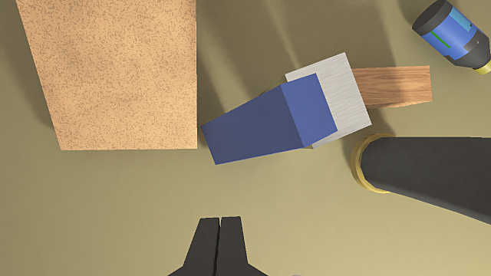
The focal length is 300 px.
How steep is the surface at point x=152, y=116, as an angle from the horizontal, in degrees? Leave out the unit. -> 34
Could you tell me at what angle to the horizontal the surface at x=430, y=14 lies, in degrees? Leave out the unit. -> 89
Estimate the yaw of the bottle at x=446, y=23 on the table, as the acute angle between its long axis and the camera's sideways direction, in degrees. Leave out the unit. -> 36
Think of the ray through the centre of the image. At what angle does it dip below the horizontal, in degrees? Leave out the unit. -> 81
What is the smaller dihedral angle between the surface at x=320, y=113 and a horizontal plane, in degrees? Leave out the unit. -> 22
